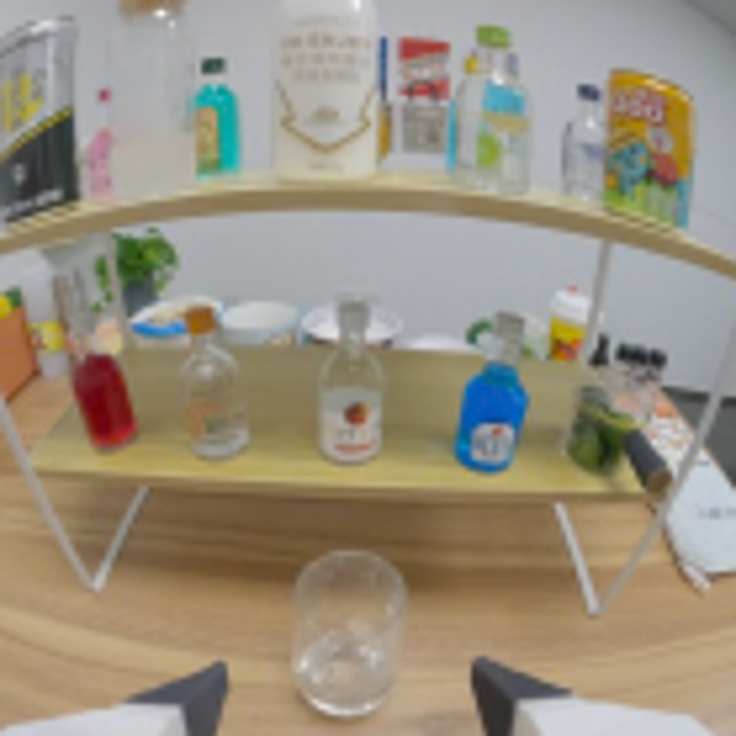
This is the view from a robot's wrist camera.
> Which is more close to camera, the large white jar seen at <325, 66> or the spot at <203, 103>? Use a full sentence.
Between the spot at <203, 103> and the large white jar seen at <325, 66>, the nearer to the camera turns out to be the large white jar seen at <325, 66>.
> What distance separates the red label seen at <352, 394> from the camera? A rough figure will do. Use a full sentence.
The distance between the lens and the red label seen at <352, 394> is 263 mm.
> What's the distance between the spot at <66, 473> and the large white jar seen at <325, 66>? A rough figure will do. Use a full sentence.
The Euclidean distance from the spot at <66, 473> to the large white jar seen at <325, 66> measures 301 mm.
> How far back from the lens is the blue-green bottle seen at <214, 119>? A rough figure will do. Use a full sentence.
The z-distance from the camera to the blue-green bottle seen at <214, 119> is 284 mm.
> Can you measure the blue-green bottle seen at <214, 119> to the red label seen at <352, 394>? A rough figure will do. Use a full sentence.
In the real scene, the blue-green bottle seen at <214, 119> and the red label seen at <352, 394> are separated by 221 mm, point to point.
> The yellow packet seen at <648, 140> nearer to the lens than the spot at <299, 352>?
Yes
